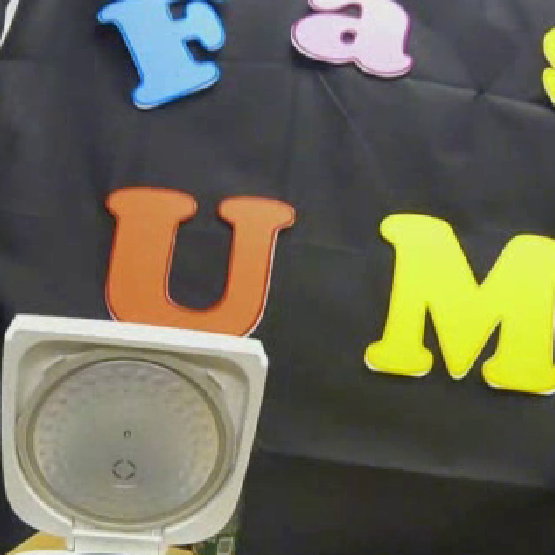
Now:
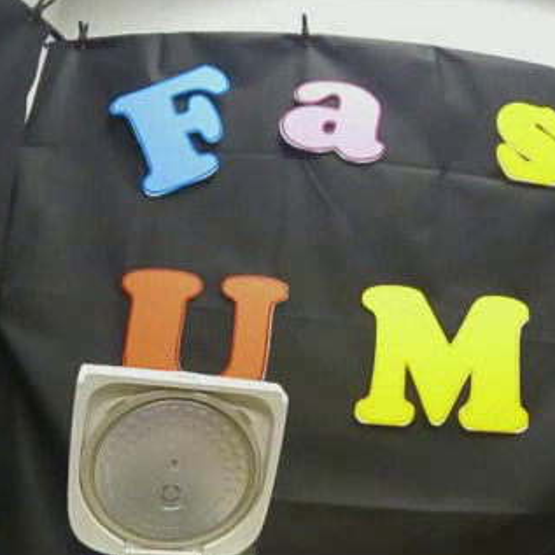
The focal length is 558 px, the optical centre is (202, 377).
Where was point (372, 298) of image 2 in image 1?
[392, 228]
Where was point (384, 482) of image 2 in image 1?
[392, 439]
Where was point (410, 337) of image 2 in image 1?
[434, 274]
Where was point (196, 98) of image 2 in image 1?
[196, 4]
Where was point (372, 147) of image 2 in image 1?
[398, 61]
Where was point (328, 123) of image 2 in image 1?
[347, 32]
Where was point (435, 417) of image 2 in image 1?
[456, 369]
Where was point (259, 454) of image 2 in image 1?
[231, 425]
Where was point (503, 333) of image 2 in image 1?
[540, 278]
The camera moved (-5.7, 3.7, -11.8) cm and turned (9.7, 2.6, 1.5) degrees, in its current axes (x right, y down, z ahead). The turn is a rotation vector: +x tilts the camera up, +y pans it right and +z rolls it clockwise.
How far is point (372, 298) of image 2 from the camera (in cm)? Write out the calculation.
Same point in image 1: (392, 228)
Lens distortion: too large to triangulate
Estimated depth ≈ 98.4 cm
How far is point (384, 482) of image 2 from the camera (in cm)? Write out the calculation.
Same point in image 1: (392, 439)
Lens distortion: too large to triangulate
Estimated depth ≈ 94.5 cm
